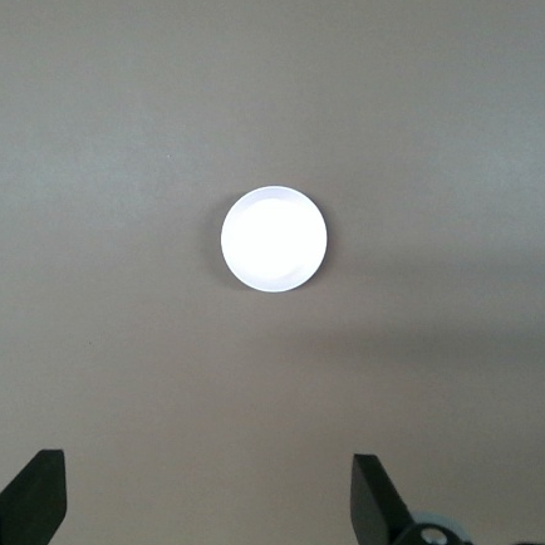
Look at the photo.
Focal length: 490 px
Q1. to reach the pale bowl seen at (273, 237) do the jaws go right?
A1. Yes.

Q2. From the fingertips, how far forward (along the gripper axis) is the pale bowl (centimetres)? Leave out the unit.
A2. 43.3

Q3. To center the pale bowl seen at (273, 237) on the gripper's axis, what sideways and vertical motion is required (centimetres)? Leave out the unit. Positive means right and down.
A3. [4.9, -9.7]

